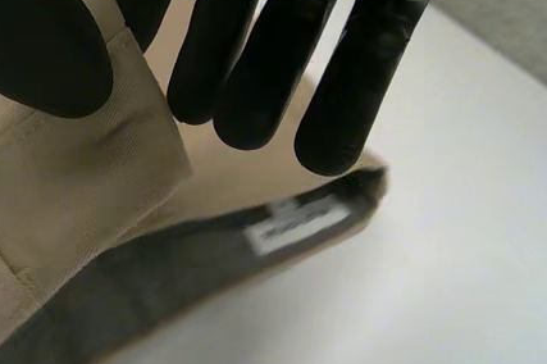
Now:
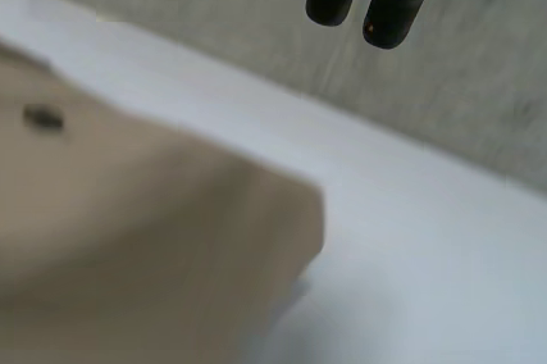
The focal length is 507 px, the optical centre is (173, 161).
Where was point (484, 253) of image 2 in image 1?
[423, 80]
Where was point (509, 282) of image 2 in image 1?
[428, 99]
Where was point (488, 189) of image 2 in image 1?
[462, 44]
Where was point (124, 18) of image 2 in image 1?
out of view
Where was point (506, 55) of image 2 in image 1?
out of view
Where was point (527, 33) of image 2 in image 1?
out of view
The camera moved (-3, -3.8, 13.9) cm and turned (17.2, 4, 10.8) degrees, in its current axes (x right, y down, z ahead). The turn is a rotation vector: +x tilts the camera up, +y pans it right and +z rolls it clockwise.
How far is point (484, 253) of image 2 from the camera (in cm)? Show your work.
Match in image 1: (423, 80)
Lens distortion: small
Without the rotation = (423, 80) rotated by (-17.2, -4, -10.8) degrees = (373, 192)
Shift in x = 373 - 484 = -111 px
Pixels from centre = 373 - 173 = 200 px
Depth = (focal length × move right - pixels from centre × move ahead) / shift = (507 × (-3) - 200 × 13.9) / (-111) = (-1521 - 2780) / (-111) = -4301 / (-111) = 38.7 cm
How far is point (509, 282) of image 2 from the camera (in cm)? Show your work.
Match in image 1: (428, 99)
Lens distortion: small
Without the rotation = (428, 99) rotated by (-17.2, -4, -10.8) degrees = (383, 209)
Shift in x = 383 - 509 = -126 px
Pixels from centre = 383 - 173 = 210 px
Depth = (focal length × move right - pixels from centre × move ahead) / shift = (507 × (-3) - 210 × 13.9) / (-126) = (-1521 - 2919) / (-126) = -4440 / (-126) = 35.2 cm
